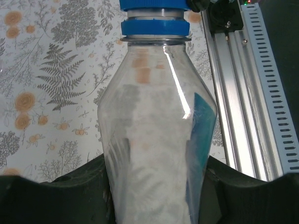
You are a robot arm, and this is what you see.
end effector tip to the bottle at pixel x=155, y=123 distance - 8 cm
